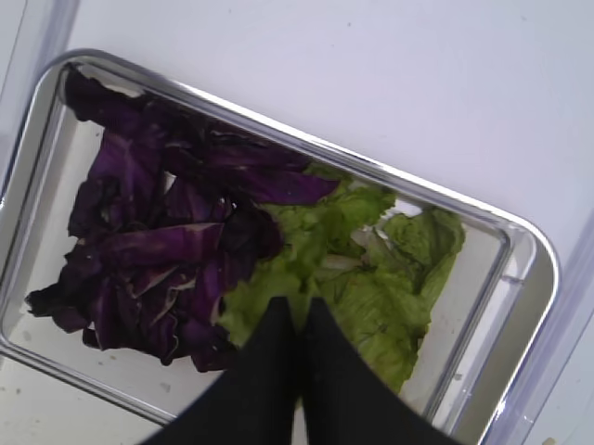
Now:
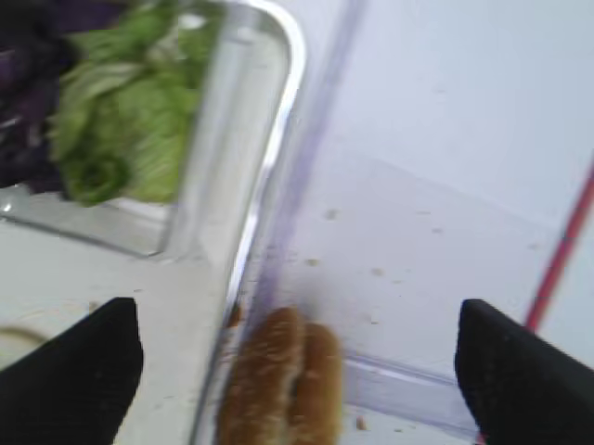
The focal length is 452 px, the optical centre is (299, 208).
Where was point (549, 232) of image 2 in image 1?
out of view
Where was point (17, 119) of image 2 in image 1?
[192, 284]
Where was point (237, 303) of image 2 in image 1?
out of view
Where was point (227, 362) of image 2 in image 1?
out of view
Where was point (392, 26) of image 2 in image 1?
out of view
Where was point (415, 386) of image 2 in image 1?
out of view
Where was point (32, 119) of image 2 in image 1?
[213, 291]
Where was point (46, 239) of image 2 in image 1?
hidden
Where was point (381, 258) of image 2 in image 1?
out of view
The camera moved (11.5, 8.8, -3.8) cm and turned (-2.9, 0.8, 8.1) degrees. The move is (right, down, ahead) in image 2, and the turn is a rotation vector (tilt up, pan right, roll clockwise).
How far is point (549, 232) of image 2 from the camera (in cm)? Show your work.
Same point in image 1: out of view, so can't triangulate
Depth: about 27.3 cm
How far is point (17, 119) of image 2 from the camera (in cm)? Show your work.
Same point in image 1: (192, 284)
Lens distortion: small
Without the rotation = (192, 284) rotated by (2.9, -0.8, -8.1) degrees = (196, 276)
Parallax in x = 196 - 17 = 179 px
Pixels from centre = 196 - 299 = -103 px
Depth = (focal length * move right - pixels from centre * move ahead) / parallax = (452 * 11.5 - (-103) * (-3.8)) / 179 = (5198 - 391.4) / 179 = 4806.6 / 179 = 26.9 cm
